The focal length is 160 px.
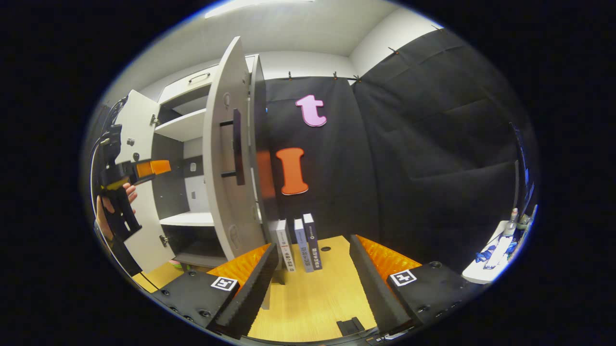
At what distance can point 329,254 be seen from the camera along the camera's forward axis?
0.712 metres

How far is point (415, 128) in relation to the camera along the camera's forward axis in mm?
689

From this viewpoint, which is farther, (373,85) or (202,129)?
(373,85)

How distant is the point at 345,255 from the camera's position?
66.9 centimetres

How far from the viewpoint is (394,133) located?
828 millimetres

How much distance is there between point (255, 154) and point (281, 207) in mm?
550

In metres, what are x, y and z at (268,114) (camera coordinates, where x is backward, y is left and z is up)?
(-0.894, 0.260, 0.457)

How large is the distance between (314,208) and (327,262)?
39.5 cm

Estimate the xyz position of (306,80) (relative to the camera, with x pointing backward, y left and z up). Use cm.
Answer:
(-98.4, 2.0, 85.4)

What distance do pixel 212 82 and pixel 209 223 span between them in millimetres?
481

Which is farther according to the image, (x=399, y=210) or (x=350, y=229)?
(x=350, y=229)

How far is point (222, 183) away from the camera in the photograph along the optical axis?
225 millimetres

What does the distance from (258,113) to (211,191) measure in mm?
447

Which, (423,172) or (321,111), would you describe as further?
(321,111)

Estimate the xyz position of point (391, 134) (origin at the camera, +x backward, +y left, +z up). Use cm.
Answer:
(-84.8, -52.7, 30.9)

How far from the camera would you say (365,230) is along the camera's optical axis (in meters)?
0.969

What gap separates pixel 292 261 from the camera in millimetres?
575

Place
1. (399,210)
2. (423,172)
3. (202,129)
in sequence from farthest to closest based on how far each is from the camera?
1. (399,210)
2. (423,172)
3. (202,129)

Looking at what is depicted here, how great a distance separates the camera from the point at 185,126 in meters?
0.479

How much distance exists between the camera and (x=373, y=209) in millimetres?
977

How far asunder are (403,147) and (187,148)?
1280 millimetres

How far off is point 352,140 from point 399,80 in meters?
0.604

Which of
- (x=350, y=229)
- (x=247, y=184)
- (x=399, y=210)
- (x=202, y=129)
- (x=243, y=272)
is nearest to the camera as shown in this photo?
(x=243, y=272)
